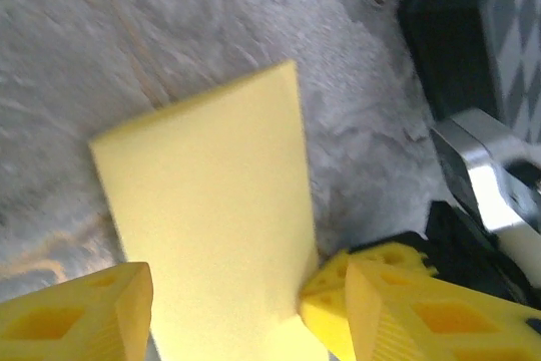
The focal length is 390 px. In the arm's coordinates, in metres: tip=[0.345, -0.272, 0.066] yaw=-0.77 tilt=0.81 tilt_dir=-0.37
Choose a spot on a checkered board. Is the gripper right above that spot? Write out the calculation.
Checkered board: pixel (478, 11)
Going straight down, the gripper lands at: (141, 225)
Gap right in the image ≈ 0.174 m
Gap up in the image ≈ 0.080 m
Image right, in the arm's axes = (cos(yaw), sin(yaw)) = (cos(-0.77), sin(-0.77)) = (0.718, -0.696)
Image up, in the arm's axes = (-sin(yaw), cos(yaw)) = (0.696, 0.718)
Move = gap right × image right + gap up × image up = 0.174 × (0.718, -0.696) + 0.080 × (0.696, 0.718) = (0.181, -0.064) m
Goal = tip + move = (0.345, -0.272) + (0.181, -0.064) = (0.526, -0.336) m
Distance to move = √(0.181² + (-0.064)²) = 0.192 m
Lined up (within 0.02 m)? 0.192 ≥ 0.02, so no
